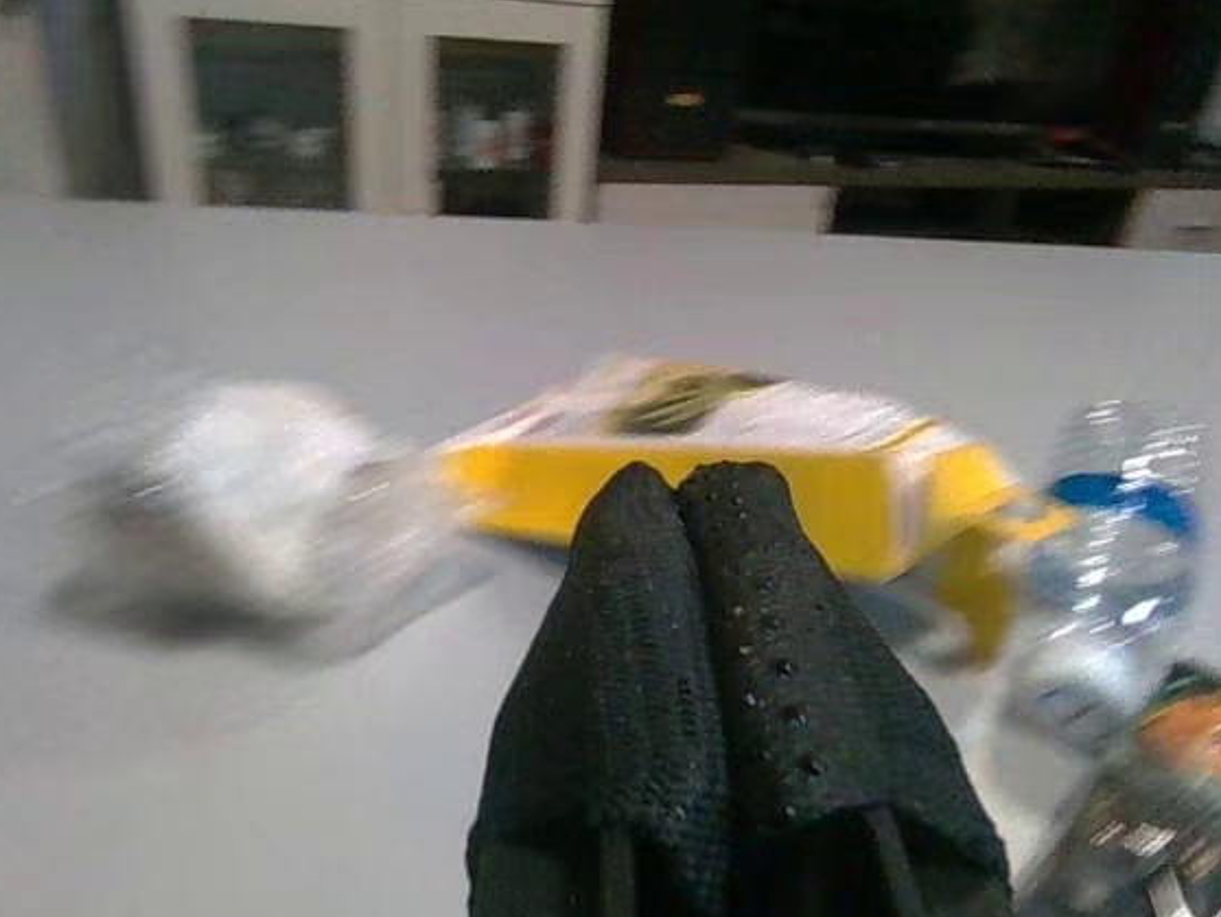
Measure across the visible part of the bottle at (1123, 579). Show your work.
Real size ~ 4.8 cm
Edge pixels: (1032, 554), (1188, 598)
Size in pixels = sqrt((1188 - 1032)**2 + (598 - 554)**2) = 162 px
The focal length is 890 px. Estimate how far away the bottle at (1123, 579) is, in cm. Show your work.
Depth = focal length * real size / size in pixels = 890 * 4.8 / 162 = 26.4 cm
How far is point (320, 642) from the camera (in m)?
0.259
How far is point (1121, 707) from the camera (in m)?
0.225
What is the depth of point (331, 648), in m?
0.257
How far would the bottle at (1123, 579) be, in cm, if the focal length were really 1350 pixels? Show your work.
Depth = focal length * real size / size in pixels = 1350 * 4.8 / 162 = 40.0 cm
